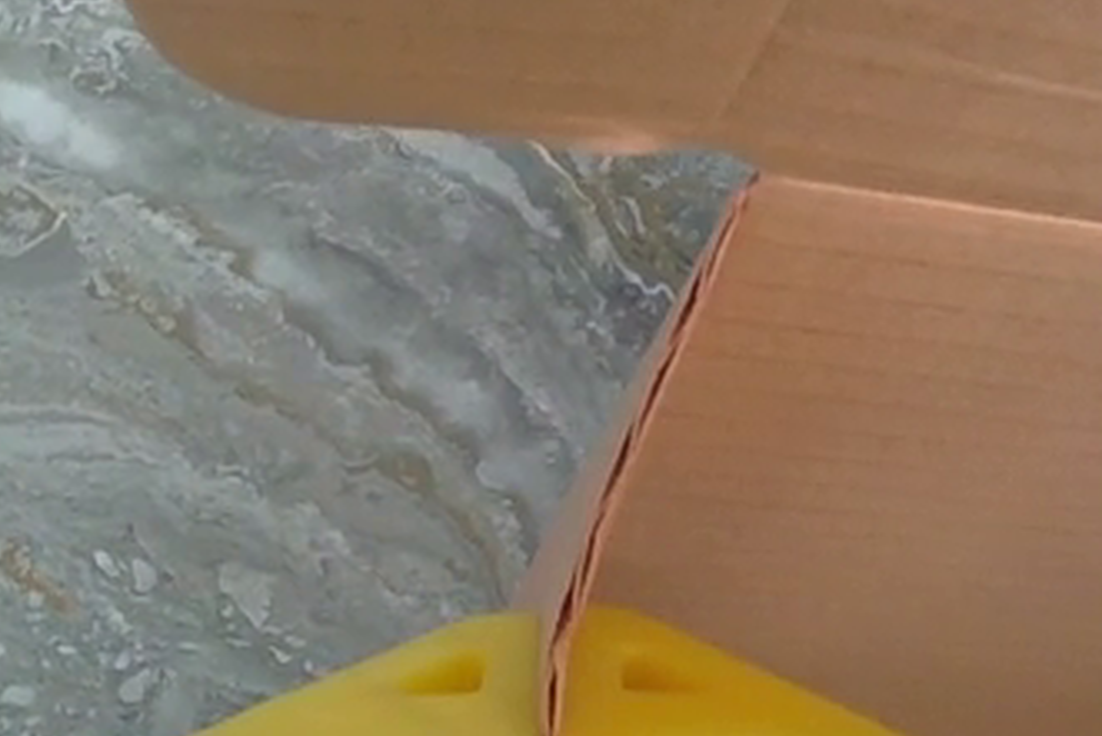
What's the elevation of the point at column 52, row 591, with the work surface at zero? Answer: Its height is 0 mm.
